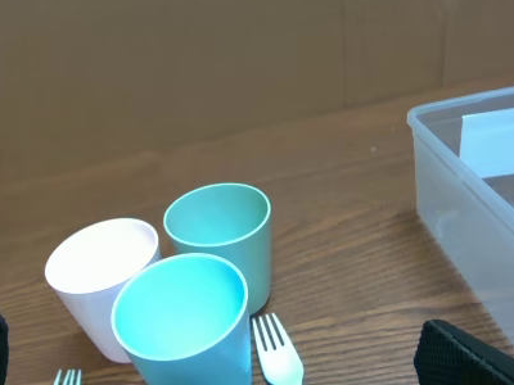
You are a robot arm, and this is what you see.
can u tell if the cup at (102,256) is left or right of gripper left
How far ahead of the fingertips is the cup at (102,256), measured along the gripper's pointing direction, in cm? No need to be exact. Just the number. 18
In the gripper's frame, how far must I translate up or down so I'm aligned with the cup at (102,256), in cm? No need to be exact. down by 11
